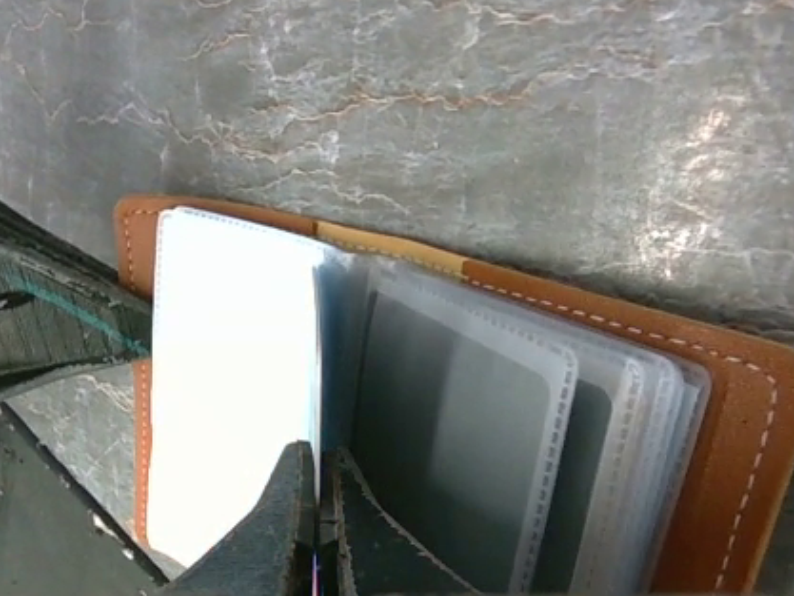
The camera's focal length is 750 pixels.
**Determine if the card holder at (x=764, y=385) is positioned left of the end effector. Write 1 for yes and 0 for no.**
0

